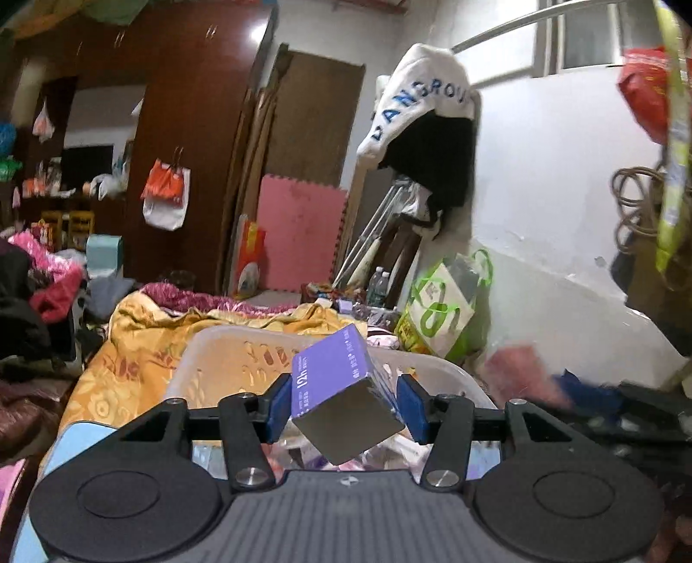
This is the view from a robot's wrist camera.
**Question:** Determine whether the green-white bag at (445, 302) is positioned at a distance of less than 600 millimetres from the camera. Return JSON.
**Answer:** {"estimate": false}

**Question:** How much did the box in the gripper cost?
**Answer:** The photo can't tell me its price.

**Question:** Out of the surface at (530, 209) and the pink foam mat at (299, 233), which one is the farther away? Return JSON.
**Answer:** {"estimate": "pink foam mat at (299, 233)"}

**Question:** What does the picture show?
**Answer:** A black gripper holds a small purple and white box above a translucent plastic basket in a cluttered room.

**Question:** How far off is the dark wooden wardrobe at (190, 129) from whoever took this picture, in mm? Return JSON.
**Answer:** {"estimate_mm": 1816}

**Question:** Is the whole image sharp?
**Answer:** No, some things are blurry, such as those at the lower right.

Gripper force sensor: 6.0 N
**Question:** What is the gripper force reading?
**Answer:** 6.0 N

**Question:** How far from the dark wooden wardrobe at (190, 129) is the surface at (337, 407), in mm? Return JSON.
**Answer:** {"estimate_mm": 2381}

